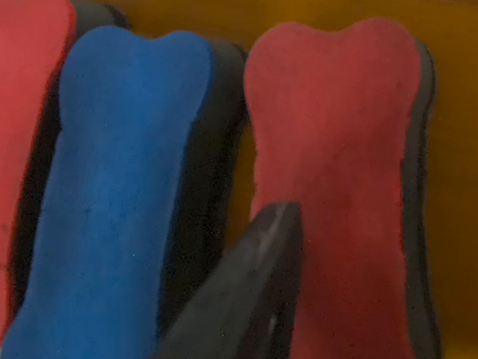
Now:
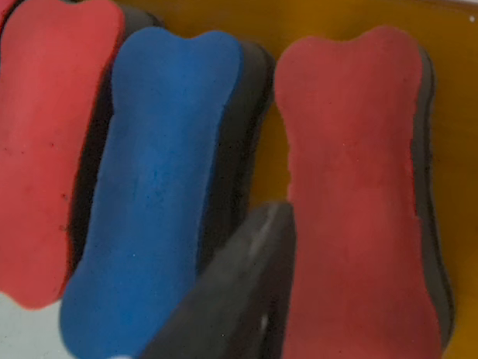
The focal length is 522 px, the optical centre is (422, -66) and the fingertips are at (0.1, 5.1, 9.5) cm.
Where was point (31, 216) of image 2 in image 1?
out of view
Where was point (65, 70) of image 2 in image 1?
[6, 77]
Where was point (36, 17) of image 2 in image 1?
out of view
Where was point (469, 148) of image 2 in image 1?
out of view
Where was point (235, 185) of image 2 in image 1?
[209, 212]
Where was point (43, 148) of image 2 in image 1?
out of view
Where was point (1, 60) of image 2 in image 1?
out of view
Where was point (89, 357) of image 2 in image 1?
out of view
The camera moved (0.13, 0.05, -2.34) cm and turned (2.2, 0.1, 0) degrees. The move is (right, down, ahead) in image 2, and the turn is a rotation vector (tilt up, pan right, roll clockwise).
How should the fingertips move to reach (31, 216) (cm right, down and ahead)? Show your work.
Same point in image 1: out of view, so can't triangulate
Depth ~ 13.1 cm
Right of the camera ~ -9.8 cm
Down from the camera ~ 6.6 cm
Offset = (right, down, depth) - fingertips = (-9.8, 6.6, 13.1) - (0.1, 5.1, 9.5) = (-9.9, 1.5, 3.6) cm
Between the fingers? no
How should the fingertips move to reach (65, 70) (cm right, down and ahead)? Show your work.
Same point in image 1: (6, 77)
Lens distortion: small
With the camera's turn undone = (6, 77) rotated by (-2.2, -0.1, 0) degrees = (0, 99)
Disparity in x = 0 - 65 = -65 px
Pixels from centre = 0 - 422 = -422 px
Depth = (focal length * move right - pixels from centre * move ahead) / disparity = (522 * 0.13 - (-422) * (-2.34)) / (-65) = (67.86 - 987.48) / (-65) = -919.62 / (-65) = 14.1 cm
Right of the camera ~ -9.7 cm
Down from the camera ~ 3.4 cm
Offset = (right, down, depth) - fingertips = (-9.7, 3.4, 14.1) - (0.1, 5.1, 9.5) = (-9.8, -1.7, 4.6) cm
Between the fingers? no
